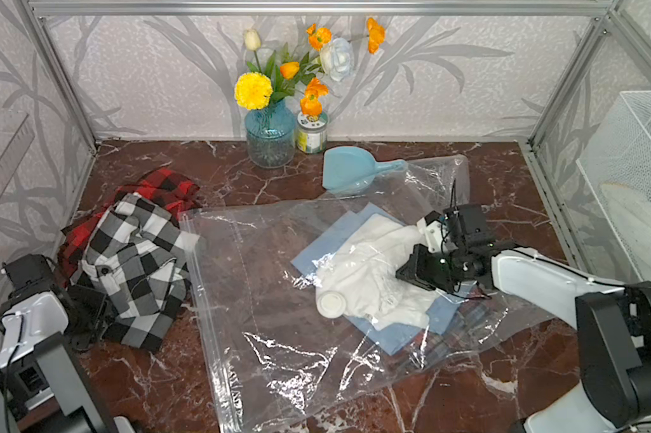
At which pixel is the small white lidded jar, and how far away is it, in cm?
(311, 139), 117.5 cm
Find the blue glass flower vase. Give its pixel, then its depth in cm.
(270, 146), 110.9 cm
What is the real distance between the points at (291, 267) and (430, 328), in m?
0.301
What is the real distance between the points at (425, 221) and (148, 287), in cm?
55.4
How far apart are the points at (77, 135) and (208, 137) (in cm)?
33.4
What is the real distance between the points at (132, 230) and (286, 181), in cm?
40.1
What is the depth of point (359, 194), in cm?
111.6
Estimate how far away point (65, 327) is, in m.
0.610
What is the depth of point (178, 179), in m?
1.118
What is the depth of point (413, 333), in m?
0.879
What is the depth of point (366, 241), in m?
0.970
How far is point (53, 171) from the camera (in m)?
1.104
